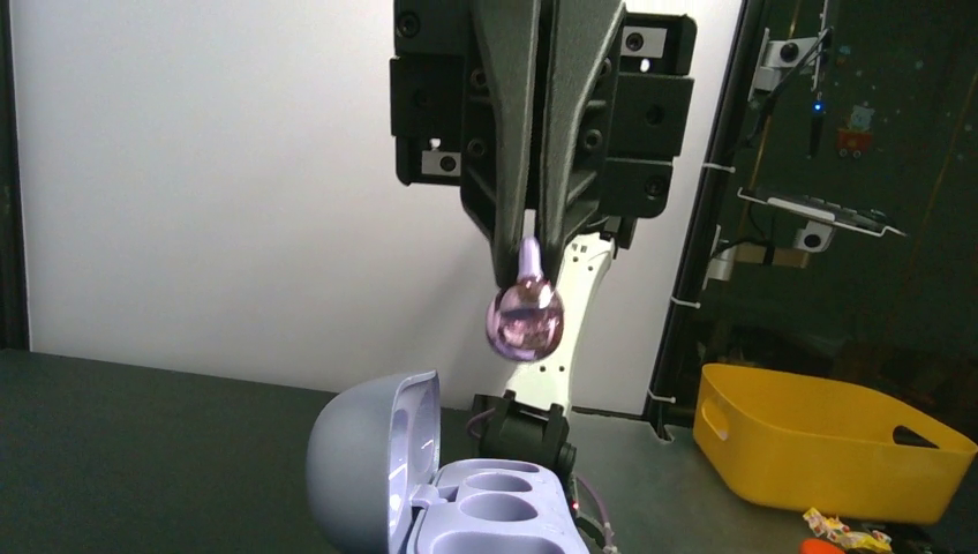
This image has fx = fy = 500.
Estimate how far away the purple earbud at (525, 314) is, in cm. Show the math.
Real size ≈ 2.7 cm
Edge pixels: (525, 238), (525, 360)
Size in pixels = 360 − 238 = 122 px
Depth = focal length × real size ÷ size in pixels = 500 × 2.7 ÷ 122 = 11.1 cm
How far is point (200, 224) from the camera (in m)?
0.75
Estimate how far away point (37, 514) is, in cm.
45.1
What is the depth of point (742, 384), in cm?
77.9
